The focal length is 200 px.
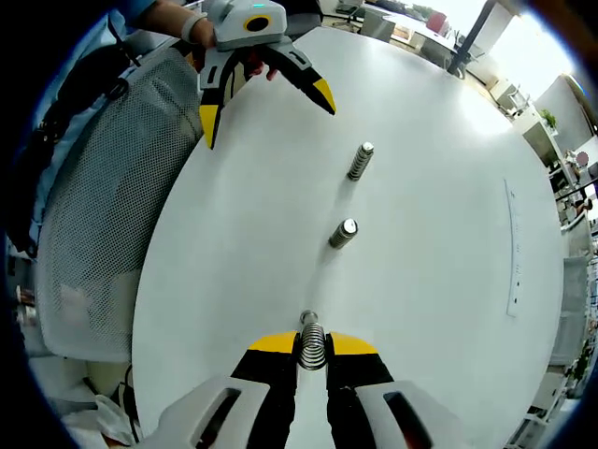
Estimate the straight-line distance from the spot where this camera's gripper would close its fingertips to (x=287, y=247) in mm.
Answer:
97

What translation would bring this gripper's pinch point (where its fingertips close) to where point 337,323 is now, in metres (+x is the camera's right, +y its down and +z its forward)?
(0.027, 0.025, 0.063)

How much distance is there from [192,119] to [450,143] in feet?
1.45

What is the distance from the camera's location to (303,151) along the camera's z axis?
23.2 centimetres

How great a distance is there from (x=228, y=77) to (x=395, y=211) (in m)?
0.25

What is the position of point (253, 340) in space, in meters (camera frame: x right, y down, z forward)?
(-0.055, 0.105, 0.179)

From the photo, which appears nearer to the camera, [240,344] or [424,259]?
[240,344]

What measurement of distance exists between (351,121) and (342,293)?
0.24 m

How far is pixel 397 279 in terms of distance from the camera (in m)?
0.20

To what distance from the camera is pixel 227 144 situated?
0.23 metres

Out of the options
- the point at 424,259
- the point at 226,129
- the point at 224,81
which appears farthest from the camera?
the point at 226,129

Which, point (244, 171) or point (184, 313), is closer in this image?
point (184, 313)

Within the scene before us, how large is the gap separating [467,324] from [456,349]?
0.04 metres

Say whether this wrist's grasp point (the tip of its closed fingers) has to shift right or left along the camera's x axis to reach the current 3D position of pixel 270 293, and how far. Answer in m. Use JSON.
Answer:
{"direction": "left", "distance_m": 0.041}

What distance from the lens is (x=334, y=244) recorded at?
0.20m

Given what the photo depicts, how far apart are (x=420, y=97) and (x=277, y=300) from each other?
0.46 meters

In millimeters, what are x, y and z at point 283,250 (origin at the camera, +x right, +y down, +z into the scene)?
(-24, 13, 202)

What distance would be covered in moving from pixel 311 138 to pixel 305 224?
0.392 ft

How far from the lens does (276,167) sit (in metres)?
0.22

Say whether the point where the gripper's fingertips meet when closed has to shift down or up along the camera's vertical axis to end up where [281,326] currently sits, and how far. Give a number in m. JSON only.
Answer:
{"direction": "down", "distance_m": 0.028}

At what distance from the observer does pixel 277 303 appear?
19.0 centimetres

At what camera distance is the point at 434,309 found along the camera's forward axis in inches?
7.70

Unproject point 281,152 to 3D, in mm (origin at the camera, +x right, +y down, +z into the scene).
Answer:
(-32, -106, 229)

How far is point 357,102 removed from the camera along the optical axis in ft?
0.86

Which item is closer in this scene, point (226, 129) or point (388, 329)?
point (388, 329)

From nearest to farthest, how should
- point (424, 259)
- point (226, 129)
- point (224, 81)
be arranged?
point (224, 81) → point (424, 259) → point (226, 129)

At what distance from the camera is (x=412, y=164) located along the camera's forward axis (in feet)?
0.79
